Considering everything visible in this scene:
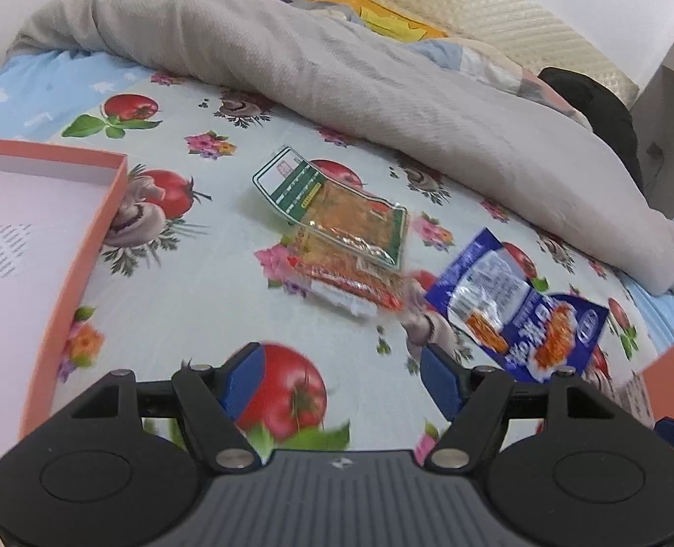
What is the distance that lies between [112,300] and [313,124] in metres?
0.35

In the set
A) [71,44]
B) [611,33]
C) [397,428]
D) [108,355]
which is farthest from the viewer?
[611,33]

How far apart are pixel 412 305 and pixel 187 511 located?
0.28 m

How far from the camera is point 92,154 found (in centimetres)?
22.9

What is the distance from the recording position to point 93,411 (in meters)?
0.07

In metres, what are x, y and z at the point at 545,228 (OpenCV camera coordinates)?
(0.342, -0.072, 0.526)

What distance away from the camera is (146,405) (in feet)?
0.28

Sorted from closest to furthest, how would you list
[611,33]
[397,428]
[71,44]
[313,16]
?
[397,428] < [71,44] < [313,16] < [611,33]

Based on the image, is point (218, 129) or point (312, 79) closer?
point (218, 129)

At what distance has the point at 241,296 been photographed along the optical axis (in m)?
0.25

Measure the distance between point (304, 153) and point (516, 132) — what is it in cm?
39.7

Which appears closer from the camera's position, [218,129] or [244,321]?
[244,321]

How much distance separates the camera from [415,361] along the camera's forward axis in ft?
0.89

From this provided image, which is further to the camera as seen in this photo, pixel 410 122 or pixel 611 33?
pixel 611 33

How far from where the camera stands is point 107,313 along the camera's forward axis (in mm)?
197

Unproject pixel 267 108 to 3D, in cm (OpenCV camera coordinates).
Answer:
(-9.3, -22.1, 44.7)

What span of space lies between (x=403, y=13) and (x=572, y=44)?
0.88 metres

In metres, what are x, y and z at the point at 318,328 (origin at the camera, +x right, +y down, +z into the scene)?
(-0.013, 0.039, 0.257)

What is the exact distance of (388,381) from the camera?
0.818 feet

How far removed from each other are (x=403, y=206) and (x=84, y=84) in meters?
0.43

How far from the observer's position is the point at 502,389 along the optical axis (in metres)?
0.09

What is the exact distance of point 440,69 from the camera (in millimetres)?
673

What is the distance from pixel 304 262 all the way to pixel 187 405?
207 millimetres
